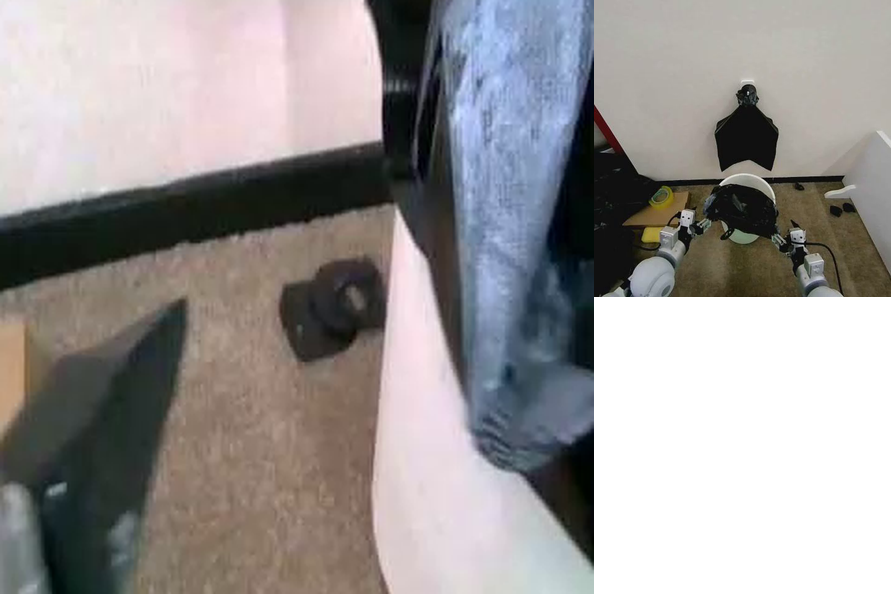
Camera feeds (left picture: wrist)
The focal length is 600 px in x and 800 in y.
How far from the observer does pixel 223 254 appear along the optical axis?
0.51m

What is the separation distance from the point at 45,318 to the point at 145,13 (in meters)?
0.19

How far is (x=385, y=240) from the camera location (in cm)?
53.2

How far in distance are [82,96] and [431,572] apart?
32.4 cm

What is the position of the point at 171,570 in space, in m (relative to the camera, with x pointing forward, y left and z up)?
(0.388, 0.079, -0.132)

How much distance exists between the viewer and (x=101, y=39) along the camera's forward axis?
0.41m

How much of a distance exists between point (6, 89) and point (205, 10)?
0.14m

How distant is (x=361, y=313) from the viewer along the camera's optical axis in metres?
0.49

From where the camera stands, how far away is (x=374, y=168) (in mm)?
529

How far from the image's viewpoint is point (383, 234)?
536 millimetres

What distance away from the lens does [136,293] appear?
0.49 m

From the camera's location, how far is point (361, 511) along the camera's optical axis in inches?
16.13

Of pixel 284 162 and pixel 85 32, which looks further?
pixel 284 162

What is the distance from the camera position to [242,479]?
41.9 cm

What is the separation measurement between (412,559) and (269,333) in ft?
0.66

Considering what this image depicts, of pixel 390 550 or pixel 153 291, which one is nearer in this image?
pixel 390 550

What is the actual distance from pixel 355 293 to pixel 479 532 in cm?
25.9

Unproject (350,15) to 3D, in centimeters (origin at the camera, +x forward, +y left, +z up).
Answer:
(44.5, -4.1, 15.3)

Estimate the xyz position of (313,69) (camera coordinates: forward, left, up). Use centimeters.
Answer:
(46.2, -1.4, 12.8)

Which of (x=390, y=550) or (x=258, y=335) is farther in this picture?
(x=258, y=335)

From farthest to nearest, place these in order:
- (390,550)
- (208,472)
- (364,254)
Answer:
(364,254) → (208,472) → (390,550)

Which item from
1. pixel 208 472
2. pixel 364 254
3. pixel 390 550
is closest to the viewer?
pixel 390 550

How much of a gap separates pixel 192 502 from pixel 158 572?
4.1 cm
